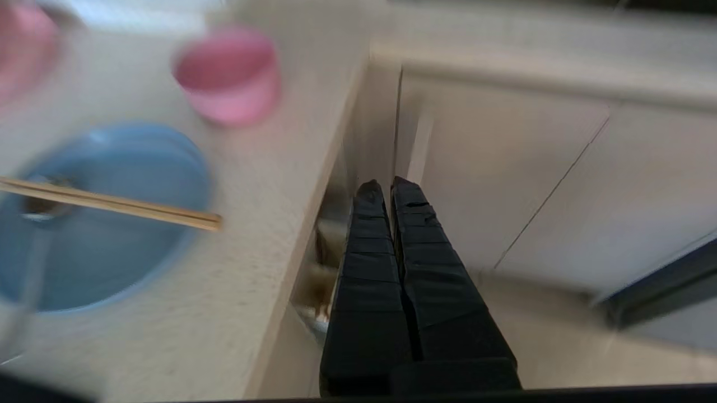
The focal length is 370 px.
Prompt: need width of the small pink bowl near 227,76
Response: Something like 4 in.

Prompt: How far is the small pink bowl near 227,76 from me, looking through this camera?
Response: Its depth is about 18 in.

